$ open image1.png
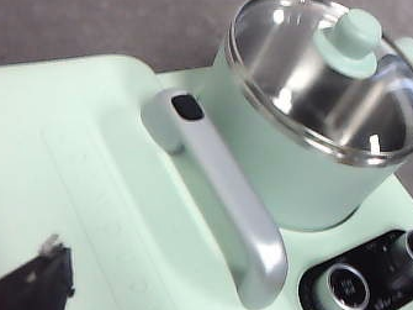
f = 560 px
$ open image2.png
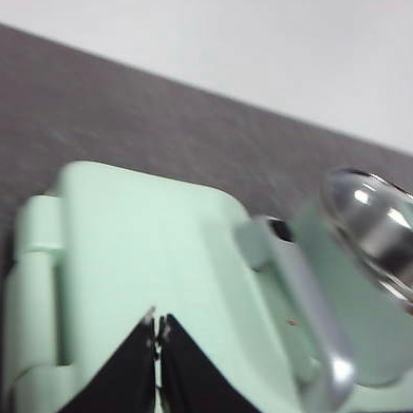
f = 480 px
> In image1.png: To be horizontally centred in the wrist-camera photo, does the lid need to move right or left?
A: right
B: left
B
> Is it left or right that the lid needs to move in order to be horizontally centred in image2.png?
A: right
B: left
B
